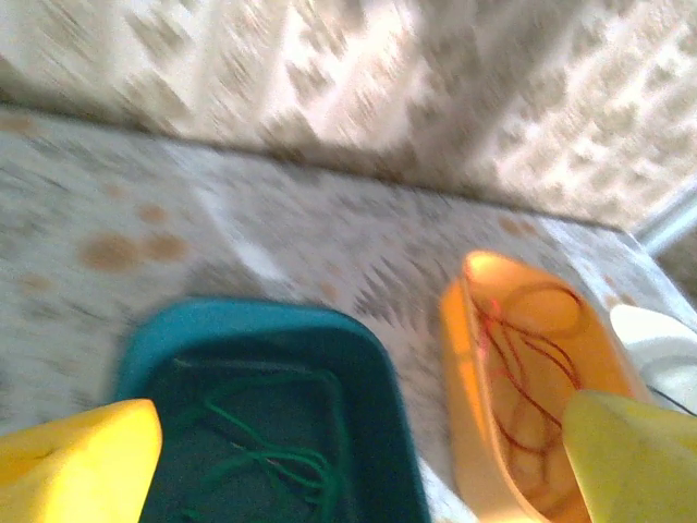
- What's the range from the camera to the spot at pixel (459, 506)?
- 30.5 cm from the camera.
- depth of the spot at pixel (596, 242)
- Roughly 68.9 cm from the viewpoint.
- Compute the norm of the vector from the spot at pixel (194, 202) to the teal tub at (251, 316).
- I get 17.3 cm.
